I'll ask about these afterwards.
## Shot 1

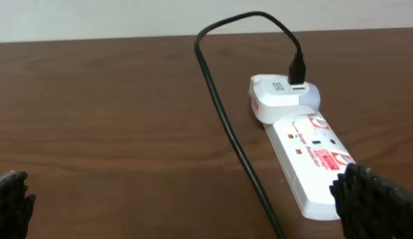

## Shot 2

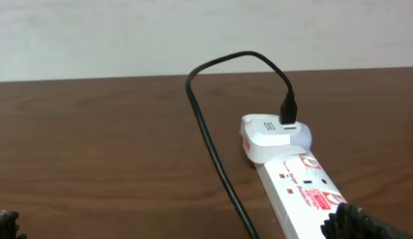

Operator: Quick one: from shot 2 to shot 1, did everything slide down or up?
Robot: up
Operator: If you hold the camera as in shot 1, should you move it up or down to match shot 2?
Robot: up
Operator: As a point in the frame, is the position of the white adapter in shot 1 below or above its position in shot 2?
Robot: above
